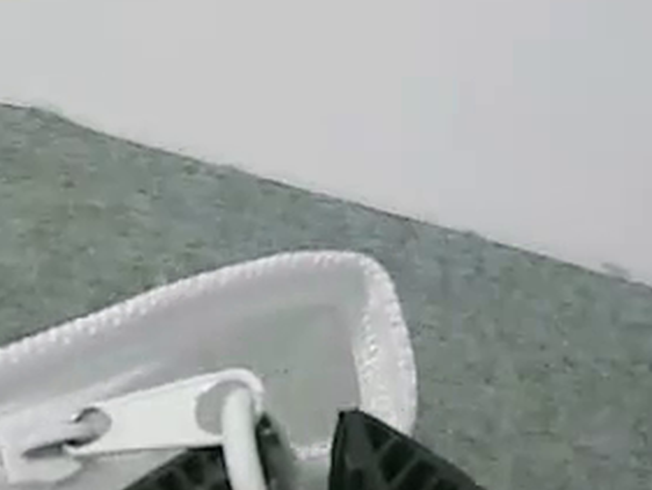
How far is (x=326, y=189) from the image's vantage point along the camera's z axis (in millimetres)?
537

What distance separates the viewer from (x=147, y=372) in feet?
0.496

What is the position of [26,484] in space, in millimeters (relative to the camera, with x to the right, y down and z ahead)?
(-39, 31, 139)

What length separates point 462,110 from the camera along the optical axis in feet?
1.604

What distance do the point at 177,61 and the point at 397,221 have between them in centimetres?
13.7

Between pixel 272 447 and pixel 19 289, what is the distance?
0.385 meters

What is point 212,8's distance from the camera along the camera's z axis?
0.502 metres

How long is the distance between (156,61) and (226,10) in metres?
0.054

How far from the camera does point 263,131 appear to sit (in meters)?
0.535

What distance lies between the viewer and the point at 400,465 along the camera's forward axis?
0.117 meters

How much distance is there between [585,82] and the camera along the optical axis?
461 mm

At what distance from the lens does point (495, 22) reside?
46.1 centimetres

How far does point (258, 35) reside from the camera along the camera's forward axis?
1.653ft

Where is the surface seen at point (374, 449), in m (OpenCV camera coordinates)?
(0.006, 0.023, 0.118)

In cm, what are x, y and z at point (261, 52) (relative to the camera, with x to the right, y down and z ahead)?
(-3.2, -9.4, 50.9)
